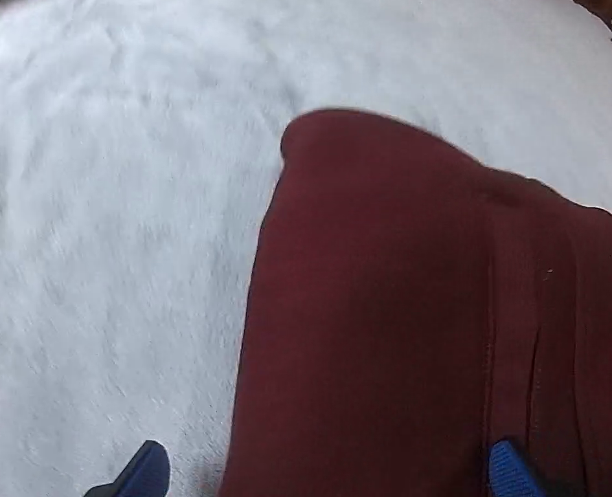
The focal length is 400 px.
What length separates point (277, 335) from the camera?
0.130 meters

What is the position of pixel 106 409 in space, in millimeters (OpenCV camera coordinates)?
(-78, 58, 132)

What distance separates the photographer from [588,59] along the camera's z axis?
62.7 centimetres

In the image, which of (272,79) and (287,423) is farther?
(272,79)

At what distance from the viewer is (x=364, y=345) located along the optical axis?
124 mm

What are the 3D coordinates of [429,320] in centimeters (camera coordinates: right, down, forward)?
(4.2, 2.4, 13.0)

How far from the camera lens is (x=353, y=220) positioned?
145 mm

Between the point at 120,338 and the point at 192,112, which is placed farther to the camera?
the point at 192,112

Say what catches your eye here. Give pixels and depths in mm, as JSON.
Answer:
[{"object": "pale blue bed", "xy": [37, 210], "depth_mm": 172}]

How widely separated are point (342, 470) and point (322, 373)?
1.20 inches

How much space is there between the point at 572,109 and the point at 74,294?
54.5cm

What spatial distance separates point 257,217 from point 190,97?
0.344 ft

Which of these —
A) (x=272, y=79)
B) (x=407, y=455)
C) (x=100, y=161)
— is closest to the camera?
(x=407, y=455)

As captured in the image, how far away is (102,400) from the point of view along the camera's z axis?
0.439ft

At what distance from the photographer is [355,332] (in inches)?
4.96

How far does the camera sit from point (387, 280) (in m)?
0.134

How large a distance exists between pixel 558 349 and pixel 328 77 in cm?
24.5

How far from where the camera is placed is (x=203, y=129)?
8.76 inches
